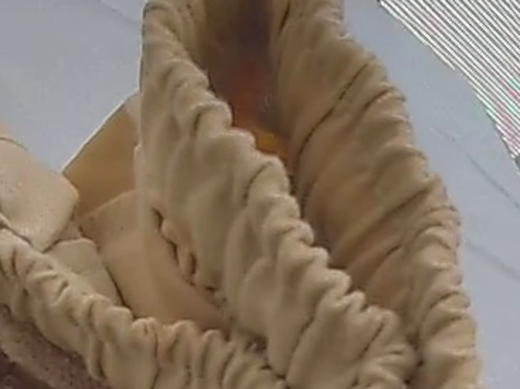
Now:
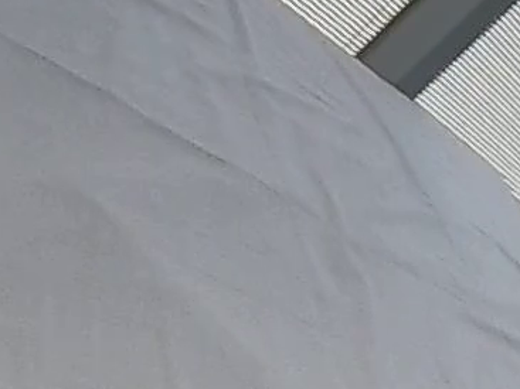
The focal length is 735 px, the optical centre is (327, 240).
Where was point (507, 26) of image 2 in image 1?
out of view
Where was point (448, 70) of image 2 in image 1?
out of view
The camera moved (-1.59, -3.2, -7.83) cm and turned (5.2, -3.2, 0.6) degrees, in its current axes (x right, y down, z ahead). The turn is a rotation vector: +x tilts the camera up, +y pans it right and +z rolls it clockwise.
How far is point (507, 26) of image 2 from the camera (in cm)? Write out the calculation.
Same point in image 1: out of view, so can't triangulate
Depth by eye ≈ 146.6 cm
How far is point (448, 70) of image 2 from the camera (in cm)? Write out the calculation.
Same point in image 1: out of view, so can't triangulate
Depth by eye ≈ 149.8 cm
